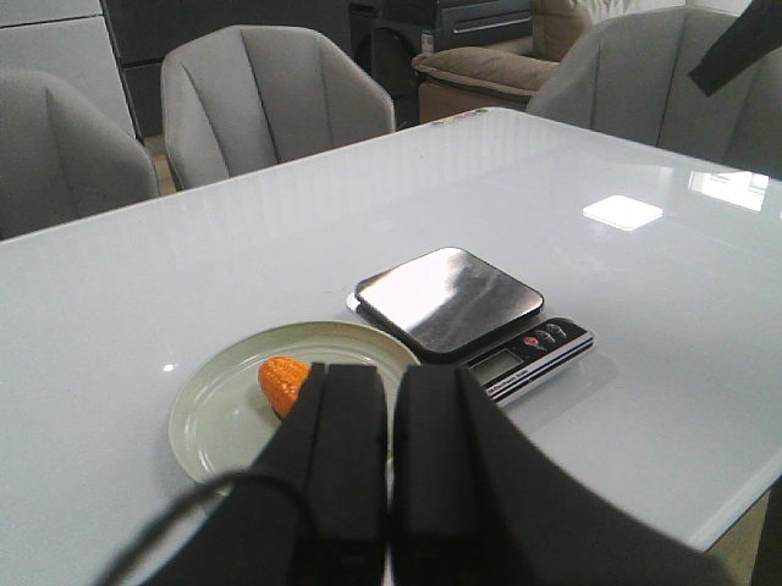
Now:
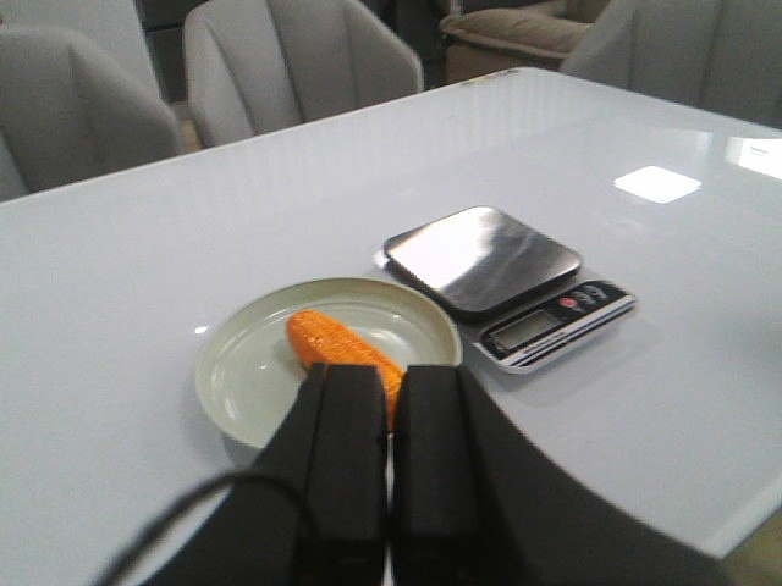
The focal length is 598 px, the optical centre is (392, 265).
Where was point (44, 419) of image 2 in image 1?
[17, 470]
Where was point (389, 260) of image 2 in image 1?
[360, 302]
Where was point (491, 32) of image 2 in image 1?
[462, 69]
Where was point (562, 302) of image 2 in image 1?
[526, 340]
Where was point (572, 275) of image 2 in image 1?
[535, 314]
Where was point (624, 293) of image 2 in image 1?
[584, 330]
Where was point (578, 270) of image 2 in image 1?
[540, 309]
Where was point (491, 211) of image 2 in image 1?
[459, 252]
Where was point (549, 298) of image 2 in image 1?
[513, 337]
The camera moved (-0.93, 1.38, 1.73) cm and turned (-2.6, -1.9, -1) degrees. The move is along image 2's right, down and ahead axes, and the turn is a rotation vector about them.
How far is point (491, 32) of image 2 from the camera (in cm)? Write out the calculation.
Match in image 1: (462, 69)
Lens distortion: small
Without the rotation = (462, 69) rotated by (2.6, 1.9, 1) degrees = (487, 39)
Disparity in y = 39 - 32 = 7 px, too small to triangulate
Depth ≈ 181.8 cm
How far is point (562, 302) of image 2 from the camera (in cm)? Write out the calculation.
Match in image 1: (526, 340)
Lens distortion: small
Without the rotation = (526, 340) rotated by (2.6, 1.9, 1) degrees = (545, 316)
Disparity in x = 545 - 562 = -17 px
Pixels from centre = 545 - 392 = 153 px
Depth = (focal length × move right - pixels from centre × move ahead) / disparity = (598 × (-0.93) - 153 × 1.73) / (-17) = (-556.14 - 264.69) / (-17) = -820.83 / (-17) = 48.3 cm
